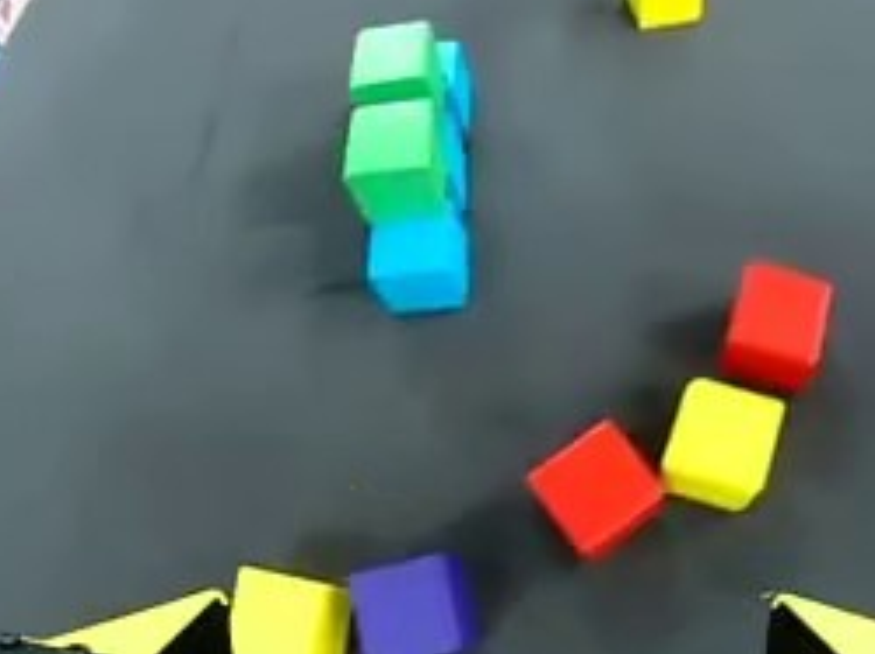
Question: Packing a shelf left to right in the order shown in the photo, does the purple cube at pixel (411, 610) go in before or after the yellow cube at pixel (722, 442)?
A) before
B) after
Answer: A

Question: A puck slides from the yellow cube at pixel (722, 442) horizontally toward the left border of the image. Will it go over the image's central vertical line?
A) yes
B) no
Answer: A

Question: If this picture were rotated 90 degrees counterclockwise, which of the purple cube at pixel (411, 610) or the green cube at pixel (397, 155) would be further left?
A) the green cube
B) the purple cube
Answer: A

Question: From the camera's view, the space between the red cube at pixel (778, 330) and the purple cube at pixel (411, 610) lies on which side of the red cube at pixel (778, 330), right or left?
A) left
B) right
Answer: A

